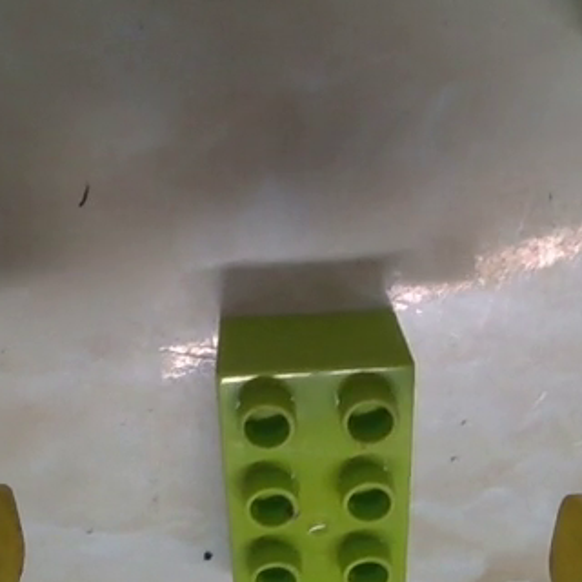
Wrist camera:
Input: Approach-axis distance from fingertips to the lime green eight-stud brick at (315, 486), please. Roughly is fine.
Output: around 2 cm
